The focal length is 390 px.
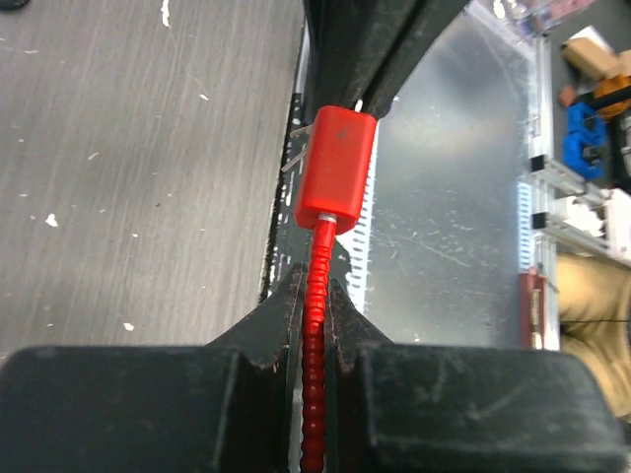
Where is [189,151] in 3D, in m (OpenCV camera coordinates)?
(-0.125, -0.086, 0.381)

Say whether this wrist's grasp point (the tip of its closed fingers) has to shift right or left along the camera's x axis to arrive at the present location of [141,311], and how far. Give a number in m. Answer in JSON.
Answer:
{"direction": "left", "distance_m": 0.151}

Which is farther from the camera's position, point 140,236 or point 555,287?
point 555,287

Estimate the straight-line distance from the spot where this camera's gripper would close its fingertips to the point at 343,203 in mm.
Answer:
53

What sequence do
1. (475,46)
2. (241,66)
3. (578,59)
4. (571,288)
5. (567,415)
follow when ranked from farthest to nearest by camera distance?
1. (578,59)
2. (571,288)
3. (475,46)
4. (241,66)
5. (567,415)

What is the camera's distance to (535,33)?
2.650 feet

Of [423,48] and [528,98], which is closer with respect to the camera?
[423,48]

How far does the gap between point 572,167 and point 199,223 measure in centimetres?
292.1

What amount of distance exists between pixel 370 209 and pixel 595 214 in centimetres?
64.1

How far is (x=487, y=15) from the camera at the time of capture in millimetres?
725

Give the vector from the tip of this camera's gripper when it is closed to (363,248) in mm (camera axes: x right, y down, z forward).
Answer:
(61, -4, 332)

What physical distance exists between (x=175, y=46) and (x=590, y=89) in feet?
11.555

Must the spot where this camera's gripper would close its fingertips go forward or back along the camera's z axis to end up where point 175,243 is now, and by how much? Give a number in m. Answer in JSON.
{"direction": "forward", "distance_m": 0.213}

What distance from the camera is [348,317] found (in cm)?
9.8

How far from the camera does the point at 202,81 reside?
399 millimetres

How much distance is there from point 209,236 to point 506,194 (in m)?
0.531

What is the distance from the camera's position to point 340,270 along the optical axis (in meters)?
0.457

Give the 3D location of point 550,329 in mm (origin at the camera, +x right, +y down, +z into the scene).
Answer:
(401, 156, 654)

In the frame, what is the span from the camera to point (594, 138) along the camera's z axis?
9.092ft

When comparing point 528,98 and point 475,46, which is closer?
point 475,46

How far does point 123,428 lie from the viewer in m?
0.031

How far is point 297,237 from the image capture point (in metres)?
0.434

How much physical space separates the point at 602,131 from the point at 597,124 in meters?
0.087

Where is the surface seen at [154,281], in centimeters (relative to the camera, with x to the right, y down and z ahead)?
(-14.6, 3.9, 34.7)

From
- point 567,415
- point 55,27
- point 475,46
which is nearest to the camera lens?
point 567,415

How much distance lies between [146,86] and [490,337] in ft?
1.873

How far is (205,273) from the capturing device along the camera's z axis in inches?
14.70
